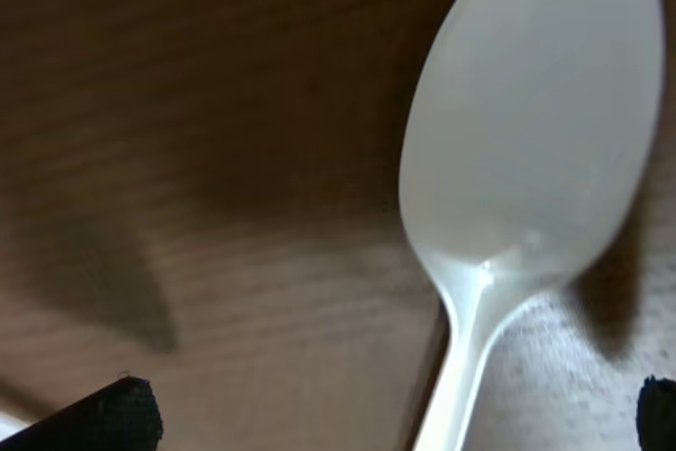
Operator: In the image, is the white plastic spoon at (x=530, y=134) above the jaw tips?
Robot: yes
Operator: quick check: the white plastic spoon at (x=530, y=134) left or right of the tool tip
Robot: right
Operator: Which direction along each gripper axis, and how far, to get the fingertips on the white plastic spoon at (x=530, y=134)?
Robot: 0.023 m right / 0.050 m up / 0.007 m forward
